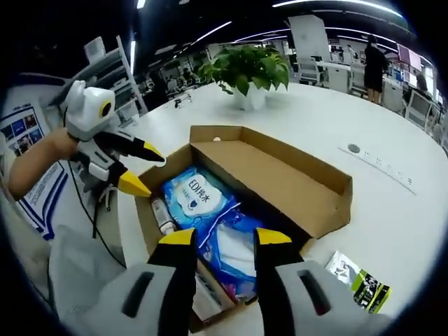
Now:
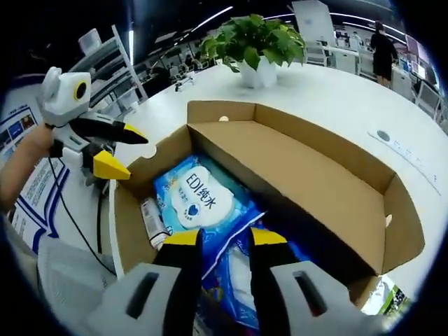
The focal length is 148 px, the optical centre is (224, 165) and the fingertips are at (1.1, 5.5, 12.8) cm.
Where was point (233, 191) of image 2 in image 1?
[221, 191]
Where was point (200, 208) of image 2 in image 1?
[199, 202]
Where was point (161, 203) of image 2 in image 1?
[168, 201]
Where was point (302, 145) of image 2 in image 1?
[274, 159]
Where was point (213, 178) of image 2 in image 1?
[208, 183]
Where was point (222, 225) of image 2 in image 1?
[213, 212]
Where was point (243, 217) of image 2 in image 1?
[226, 205]
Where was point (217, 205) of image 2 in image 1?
[210, 200]
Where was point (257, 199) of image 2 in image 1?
[236, 194]
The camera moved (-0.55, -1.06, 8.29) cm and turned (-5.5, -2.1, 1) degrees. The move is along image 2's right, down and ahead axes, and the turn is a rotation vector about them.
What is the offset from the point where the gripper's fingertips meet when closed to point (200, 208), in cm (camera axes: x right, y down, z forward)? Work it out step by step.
Same point in image 1: (199, 202)
Lens distortion: small
With the camera's turn undone = (199, 202) rotated by (5.5, 2.1, -1) degrees = (205, 187)
Parallax in y = 187 - 208 = -21 px
Pixels from centre = 187 - 165 = 22 px
Depth = (focal length · move down - pixels from centre · move ahead) / parallax = (148 · (-1.06) - 22 · 8.29) / (-21) = (-156.88 - 182.38) / (-21) = -339.26 / (-21) = 16.2 cm
Right of the camera ≈ -2.7 cm
Down from the camera ≈ 4.8 cm
From the fingertips = (right, down, depth) - fingertips = (-2.7, 4.8, 16.2) - (1.1, 5.5, 12.8) = (-3.8, -0.7, 3.4) cm
Between the fingers? no
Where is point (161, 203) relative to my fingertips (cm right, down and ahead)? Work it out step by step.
Same point in image 1: (168, 201)
Lens distortion: small
With the camera's turn undone = (168, 201) rotated by (5.5, 2.1, -1) degrees = (176, 187)
Parallax in y = 187 - 203 = -16 px
Pixels from centre = 187 - 165 = 22 px
Depth = (focal length · move down - pixels from centre · move ahead) / parallax = (148 · (-1.06) - 22 · 8.29) / (-16) = (-156.88 - 182.38) / (-16) = -339.26 / (-16) = 21.2 cm
Right of the camera ≈ -9.9 cm
Down from the camera ≈ 6.0 cm
From the fingertips = (right, down, depth) - fingertips = (-9.9, 6.0, 21.2) - (1.1, 5.5, 12.8) = (-11.0, 0.5, 8.4) cm
Between the fingers? no
